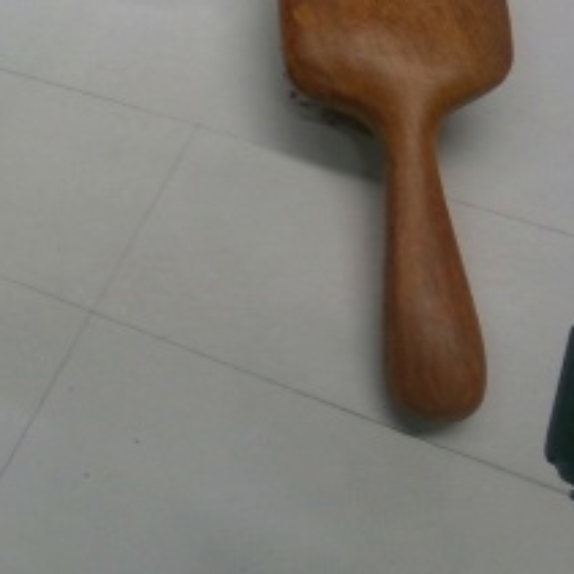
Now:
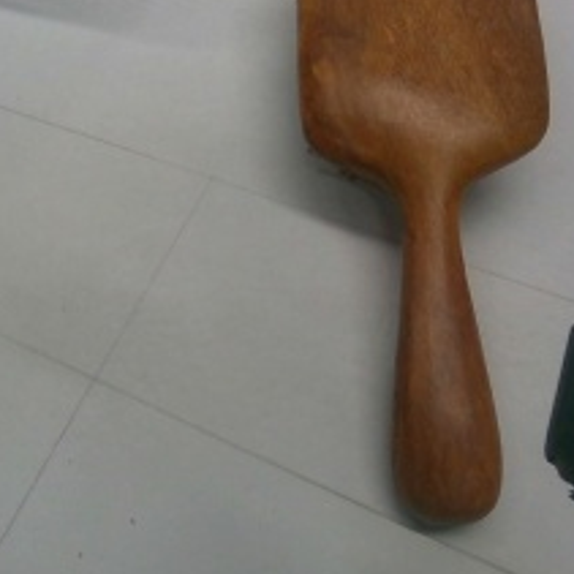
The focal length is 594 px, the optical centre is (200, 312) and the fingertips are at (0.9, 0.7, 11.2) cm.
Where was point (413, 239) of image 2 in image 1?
[394, 166]
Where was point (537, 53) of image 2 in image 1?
out of view
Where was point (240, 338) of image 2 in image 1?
[233, 269]
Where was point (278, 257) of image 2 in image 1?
[266, 195]
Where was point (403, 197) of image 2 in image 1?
[383, 128]
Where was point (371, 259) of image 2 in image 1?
[354, 195]
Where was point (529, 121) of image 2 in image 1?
[495, 57]
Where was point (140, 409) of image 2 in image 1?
[138, 337]
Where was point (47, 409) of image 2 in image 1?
[47, 341]
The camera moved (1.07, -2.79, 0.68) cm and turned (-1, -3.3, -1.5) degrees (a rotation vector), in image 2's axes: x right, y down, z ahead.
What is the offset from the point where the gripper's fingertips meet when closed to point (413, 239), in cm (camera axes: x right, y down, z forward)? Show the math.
Match in image 1: (394, 166)
Lens distortion: small
Without the rotation = (394, 166) rotated by (1, 3.3, 1.5) degrees = (438, 157)
Disparity in y = 157 − 239 = -82 px
Pixels from centre = 157 − 312 = -155 px
Depth = (focal length × move down − pixels from centre × move ahead) ÷ disparity = (594 × (-2.79) − (-155) × 0.68) ÷ (-82) = (-1657.26 − (-105.4)) ÷ (-82) = -1551.86 ÷ (-82) = 18.9 cm
Right of the camera = (x − centre x) × depth ÷ focal length = (413 − 200) × 18.9 ÷ 594 = 6.8 cm
Down from the camera = (y − centre y) × depth ÷ focal length = (239 − 312) × 18.9 ÷ 594 = -2.3 cm
Offset = (right, down, depth) − fingertips = (6.8, -2.3, 18.9) − (0.9, 0.7, 11.2) = (5.9, -3.0, 7.7) cm
Between the fingers? no
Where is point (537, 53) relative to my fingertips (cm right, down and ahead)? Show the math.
Match in image 1: out of view, so can't triangulate
Depth by eye ≈ 19.8 cm
Right of the camera ≈ 11.4 cm
Down from the camera ≈ -8.7 cm
Offset = (right, down, depth) − fingertips = (11.4, -8.7, 19.8) − (0.9, 0.7, 11.2) = (10.5, -9.4, 8.6) cm
Between the fingers? no
